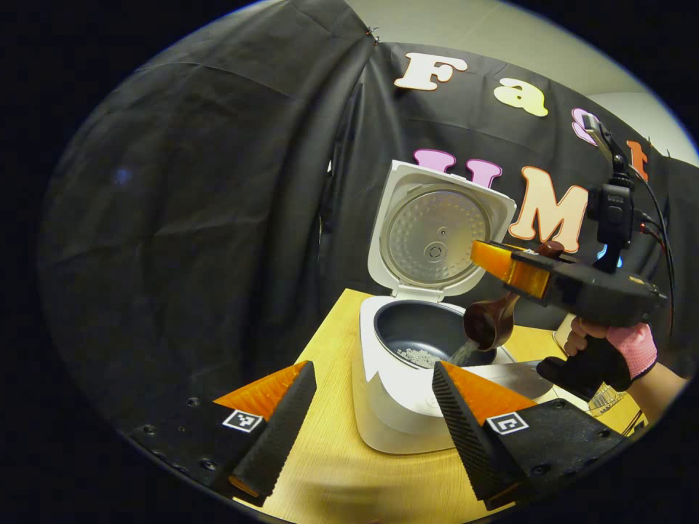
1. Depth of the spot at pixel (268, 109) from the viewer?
39.7 cm
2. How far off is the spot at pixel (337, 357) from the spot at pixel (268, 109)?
61.5 cm
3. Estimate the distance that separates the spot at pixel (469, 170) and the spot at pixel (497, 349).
64.8 cm
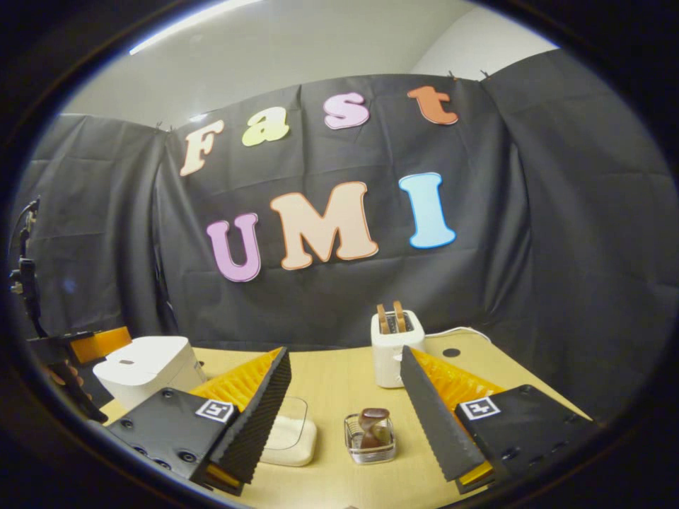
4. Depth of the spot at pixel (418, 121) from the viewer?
77.9 cm
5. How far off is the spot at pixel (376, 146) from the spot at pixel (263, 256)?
66.3 cm
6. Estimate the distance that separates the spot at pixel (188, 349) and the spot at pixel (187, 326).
49.0 cm
